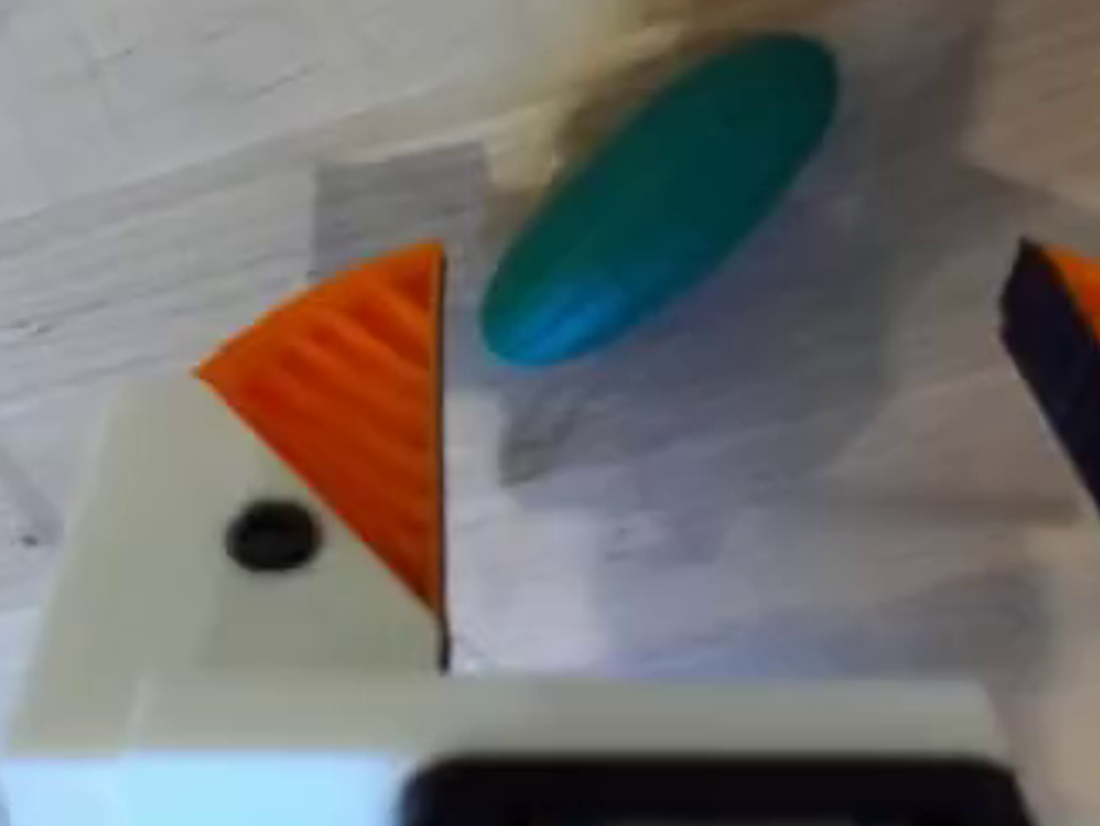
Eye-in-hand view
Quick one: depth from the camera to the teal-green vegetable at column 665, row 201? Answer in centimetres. 23 cm
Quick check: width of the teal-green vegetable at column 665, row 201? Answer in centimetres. 3 cm
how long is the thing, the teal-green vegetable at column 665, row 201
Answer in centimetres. 9 cm
